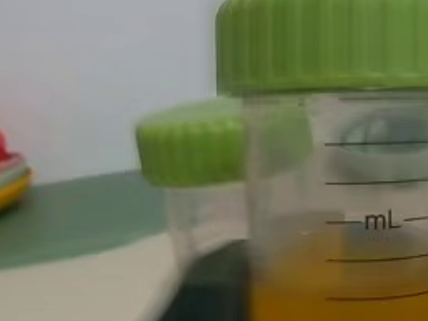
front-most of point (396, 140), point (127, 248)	Point (396, 140).
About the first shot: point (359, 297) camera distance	3.3 in.
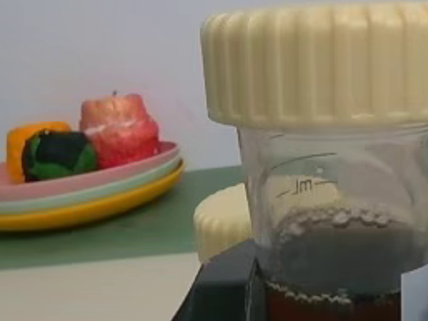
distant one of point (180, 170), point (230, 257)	Point (180, 170).
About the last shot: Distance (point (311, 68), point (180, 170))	20.3 in.
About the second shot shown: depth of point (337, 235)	2.9 in.
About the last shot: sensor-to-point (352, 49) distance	2.6 in.
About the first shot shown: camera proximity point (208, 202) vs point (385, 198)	Point (385, 198).
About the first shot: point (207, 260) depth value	4.2 in.
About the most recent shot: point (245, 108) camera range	2.9 in.
